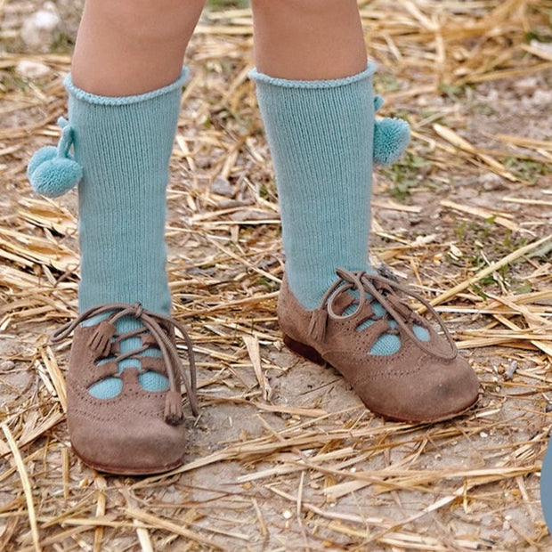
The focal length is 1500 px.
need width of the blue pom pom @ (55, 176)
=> 1.3 inches
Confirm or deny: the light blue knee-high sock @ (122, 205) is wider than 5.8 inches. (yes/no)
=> no
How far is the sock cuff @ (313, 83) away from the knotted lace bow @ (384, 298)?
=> 5.7 inches
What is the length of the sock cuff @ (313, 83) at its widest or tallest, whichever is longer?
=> 3.0 inches
